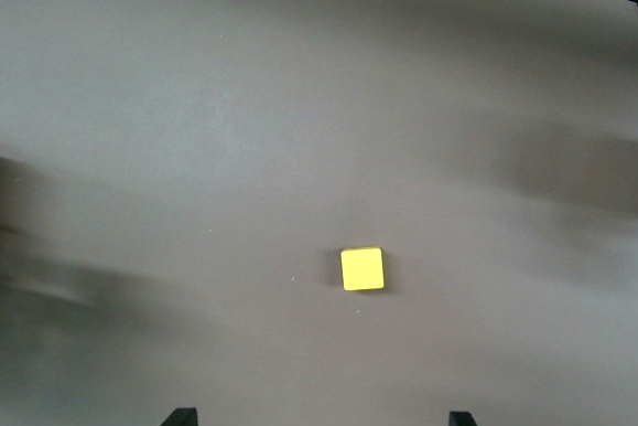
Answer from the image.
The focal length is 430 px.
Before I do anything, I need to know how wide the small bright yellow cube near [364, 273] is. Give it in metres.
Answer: about 0.049 m
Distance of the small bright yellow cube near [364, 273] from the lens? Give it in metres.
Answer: about 0.529 m
